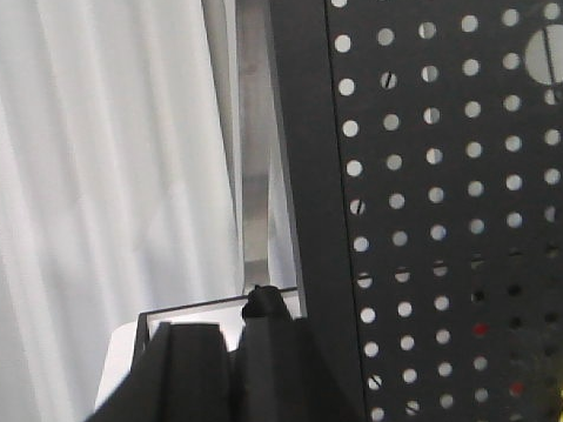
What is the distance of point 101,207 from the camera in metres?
0.920

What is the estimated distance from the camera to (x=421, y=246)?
24.9cm

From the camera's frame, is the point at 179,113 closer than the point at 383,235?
No

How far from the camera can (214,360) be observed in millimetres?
98

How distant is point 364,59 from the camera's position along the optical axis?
0.228 metres

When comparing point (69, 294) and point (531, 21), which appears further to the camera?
point (69, 294)

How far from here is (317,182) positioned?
0.772 ft

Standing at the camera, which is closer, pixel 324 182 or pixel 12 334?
pixel 324 182

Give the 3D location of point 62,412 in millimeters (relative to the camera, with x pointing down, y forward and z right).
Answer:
(363, 1013, -394)

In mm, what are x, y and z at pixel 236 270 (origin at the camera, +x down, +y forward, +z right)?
(96, 910, -72)

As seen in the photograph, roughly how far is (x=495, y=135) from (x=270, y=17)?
103 millimetres

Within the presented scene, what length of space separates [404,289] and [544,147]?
0.081 m

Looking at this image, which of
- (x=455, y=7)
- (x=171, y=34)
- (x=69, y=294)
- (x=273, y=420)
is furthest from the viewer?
(x=69, y=294)

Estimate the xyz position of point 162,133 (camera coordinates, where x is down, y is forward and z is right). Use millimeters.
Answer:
(-122, 892, -187)

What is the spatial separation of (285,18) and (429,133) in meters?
0.074

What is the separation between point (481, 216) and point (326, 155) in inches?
2.83

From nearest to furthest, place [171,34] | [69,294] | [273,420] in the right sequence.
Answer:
1. [273,420]
2. [171,34]
3. [69,294]

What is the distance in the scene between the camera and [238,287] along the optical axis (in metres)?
0.910

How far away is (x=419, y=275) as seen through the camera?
25.2 centimetres

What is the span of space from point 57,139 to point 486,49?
78.3 cm

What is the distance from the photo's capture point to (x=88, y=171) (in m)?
0.902

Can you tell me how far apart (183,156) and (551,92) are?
713 mm

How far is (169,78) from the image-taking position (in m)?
0.869
